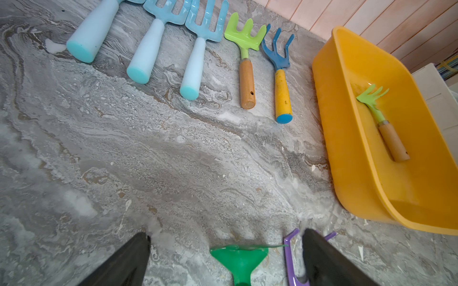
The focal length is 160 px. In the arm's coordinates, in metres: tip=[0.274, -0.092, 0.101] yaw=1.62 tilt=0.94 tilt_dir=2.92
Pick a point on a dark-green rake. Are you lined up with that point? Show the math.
Dark-green rake: at (240, 257)
Where the gripper would land, going straight down: (197, 229)
Error right in the image ≈ 0.047 m
Error up in the image ≈ -0.026 m
Image right, in the arm's axes = (cos(yaw), sin(yaw)) = (cos(1.62), sin(1.62)) = (-0.049, 0.999)
Image up, in the arm's axes = (-sin(yaw), cos(yaw)) = (-0.999, -0.049)
Move = error right × image right + error up × image up = 0.047 × (-0.049, 0.999) + (-0.026) × (-0.999, -0.049) = (0.024, 0.048) m
Target = tip + move = (0.274, -0.092) + (0.024, 0.048) = (0.298, -0.044) m
Distance to move = √(0.024² + 0.048²) = 0.054 m
Lined up (within 0.02 m)? 0.054 ≥ 0.02, so no
